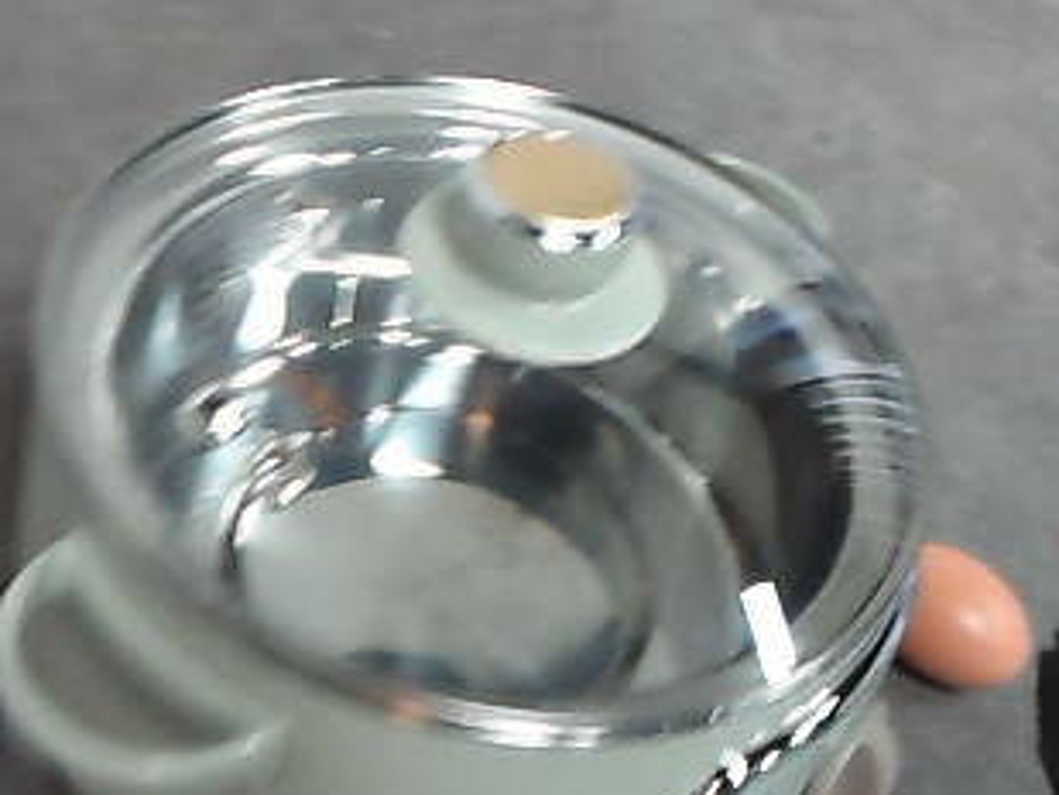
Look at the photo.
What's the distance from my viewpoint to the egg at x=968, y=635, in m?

Its depth is about 0.527 meters.

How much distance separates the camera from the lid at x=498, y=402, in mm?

526 millimeters.

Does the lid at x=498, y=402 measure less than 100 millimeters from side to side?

no

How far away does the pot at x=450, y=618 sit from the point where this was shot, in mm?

Looks like 488 millimeters.

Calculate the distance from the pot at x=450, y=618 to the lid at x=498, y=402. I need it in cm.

approx 7.9 centimeters

